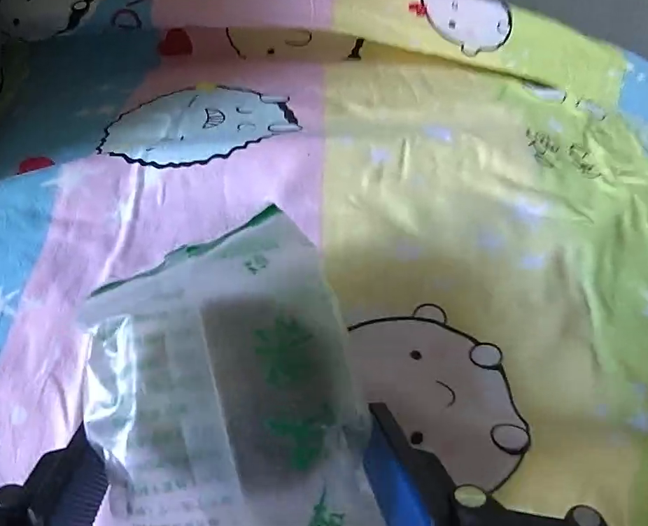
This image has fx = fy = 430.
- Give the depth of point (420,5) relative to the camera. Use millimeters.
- The estimated depth of point (420,5) from the camera is 247 mm.
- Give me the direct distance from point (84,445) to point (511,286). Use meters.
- Taking depth into account, point (84,445) and point (511,286) are 0.150 m apart.
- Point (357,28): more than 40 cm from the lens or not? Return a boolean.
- False
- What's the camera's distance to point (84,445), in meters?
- The distance between the lens and point (84,445) is 0.079 m.
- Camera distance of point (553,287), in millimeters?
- Point (553,287) has a depth from the camera of 156 mm.
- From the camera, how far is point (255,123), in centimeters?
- The distance from the camera to point (255,123) is 21.1 cm.
